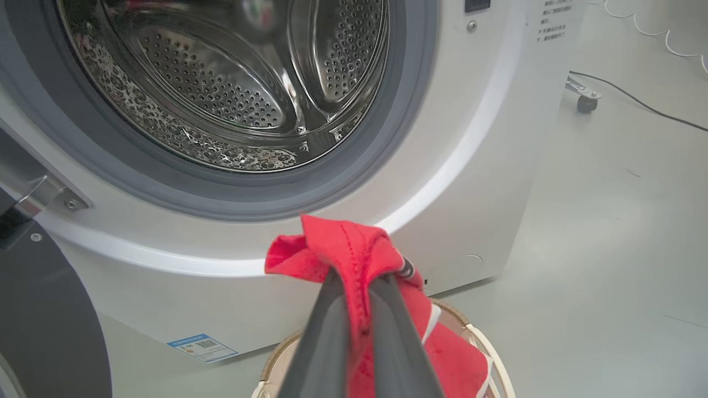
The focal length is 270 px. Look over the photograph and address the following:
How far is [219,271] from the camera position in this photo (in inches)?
12.71

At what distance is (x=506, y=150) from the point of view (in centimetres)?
29.8

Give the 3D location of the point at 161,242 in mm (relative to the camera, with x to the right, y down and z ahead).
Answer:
(-212, 33, 291)

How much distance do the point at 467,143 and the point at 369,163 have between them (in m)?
0.10

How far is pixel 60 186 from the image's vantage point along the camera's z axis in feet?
0.74

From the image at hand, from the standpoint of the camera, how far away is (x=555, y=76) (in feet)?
0.79

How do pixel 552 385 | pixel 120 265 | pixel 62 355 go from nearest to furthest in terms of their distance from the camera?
pixel 62 355 < pixel 120 265 < pixel 552 385

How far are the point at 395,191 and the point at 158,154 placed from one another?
10.30 inches

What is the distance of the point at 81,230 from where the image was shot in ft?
0.83

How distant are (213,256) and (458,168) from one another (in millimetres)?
307

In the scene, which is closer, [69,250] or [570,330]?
[69,250]

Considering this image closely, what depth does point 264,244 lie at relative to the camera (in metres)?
0.33

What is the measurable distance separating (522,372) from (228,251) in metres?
0.49

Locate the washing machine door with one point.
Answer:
(43, 320)

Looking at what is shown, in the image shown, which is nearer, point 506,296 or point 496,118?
point 496,118

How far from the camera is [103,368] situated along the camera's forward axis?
23.7 cm

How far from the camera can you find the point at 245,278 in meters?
0.33

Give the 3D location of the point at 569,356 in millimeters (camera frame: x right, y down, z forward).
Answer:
(372, 250, 444)
